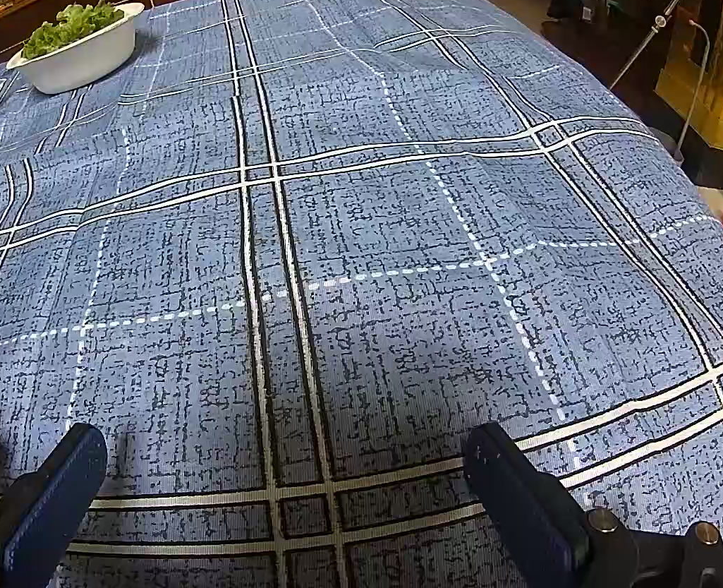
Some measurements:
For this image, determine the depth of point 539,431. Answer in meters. Approximately 0.118 meters.
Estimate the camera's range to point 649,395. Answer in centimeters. Approximately 12.0 centimeters.
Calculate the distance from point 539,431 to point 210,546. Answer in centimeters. Roughly 9.9 centimeters.
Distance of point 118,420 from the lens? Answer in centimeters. Roughly 12.0 centimeters.
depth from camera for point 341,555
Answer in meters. That's 0.098 meters.
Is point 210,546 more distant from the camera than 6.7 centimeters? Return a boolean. True
